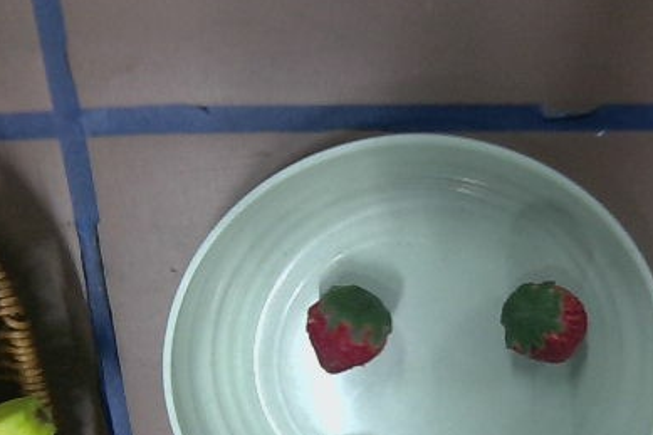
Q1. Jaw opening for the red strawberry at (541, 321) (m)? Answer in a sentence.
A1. It's about 0.032 m across.

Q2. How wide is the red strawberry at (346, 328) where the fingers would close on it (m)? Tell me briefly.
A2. Around 0.031 m, I'd say.

